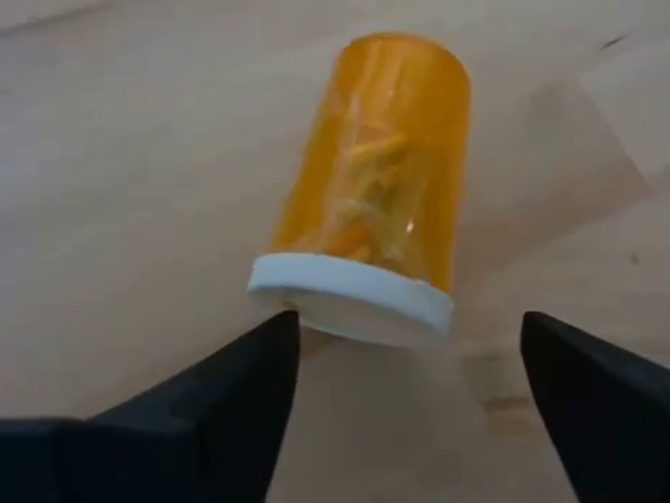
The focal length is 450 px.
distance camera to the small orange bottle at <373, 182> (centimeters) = 9.3
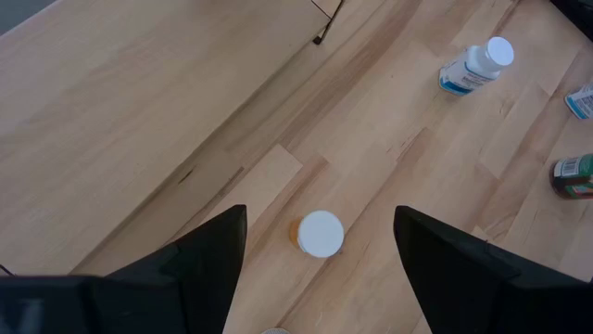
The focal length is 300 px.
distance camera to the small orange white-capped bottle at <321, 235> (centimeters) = 29.0
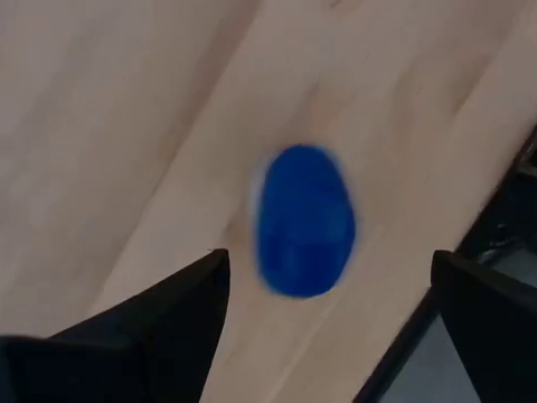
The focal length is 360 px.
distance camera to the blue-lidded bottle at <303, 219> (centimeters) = 13.7
